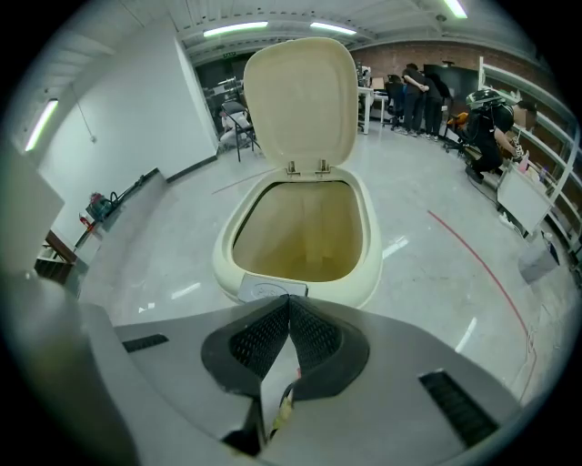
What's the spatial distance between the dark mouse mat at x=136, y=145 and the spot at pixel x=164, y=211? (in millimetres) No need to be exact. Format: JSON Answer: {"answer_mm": null}
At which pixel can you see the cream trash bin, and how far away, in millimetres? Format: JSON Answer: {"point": [373, 268], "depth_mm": 124}
